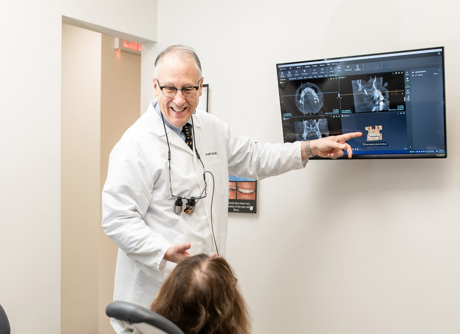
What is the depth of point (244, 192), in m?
2.811
